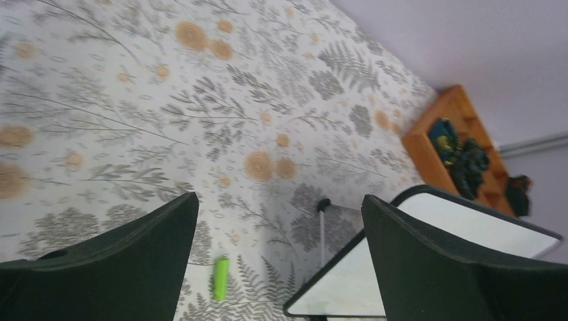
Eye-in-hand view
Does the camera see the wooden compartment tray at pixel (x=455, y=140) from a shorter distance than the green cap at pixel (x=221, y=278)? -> no
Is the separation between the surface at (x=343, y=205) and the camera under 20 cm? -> no
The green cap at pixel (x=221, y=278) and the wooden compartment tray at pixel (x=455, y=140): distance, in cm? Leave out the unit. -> 51
